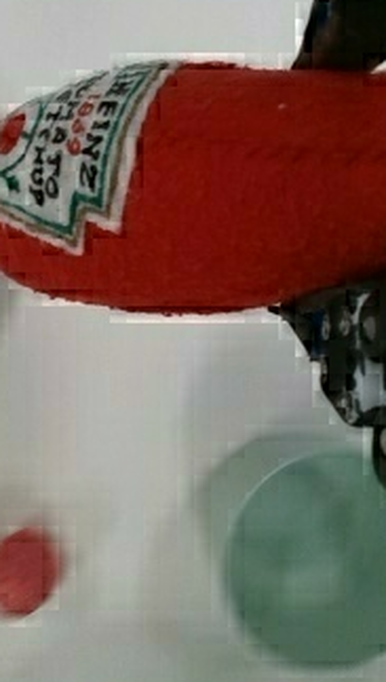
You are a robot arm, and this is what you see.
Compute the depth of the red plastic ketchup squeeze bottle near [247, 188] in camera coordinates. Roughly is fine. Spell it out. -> Five inches
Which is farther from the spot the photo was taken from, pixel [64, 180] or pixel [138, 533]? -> Pixel [138, 533]
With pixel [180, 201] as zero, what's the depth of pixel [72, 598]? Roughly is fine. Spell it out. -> Ten inches
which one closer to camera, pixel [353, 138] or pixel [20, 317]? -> Pixel [353, 138]
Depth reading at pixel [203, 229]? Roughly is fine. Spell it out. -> Five inches
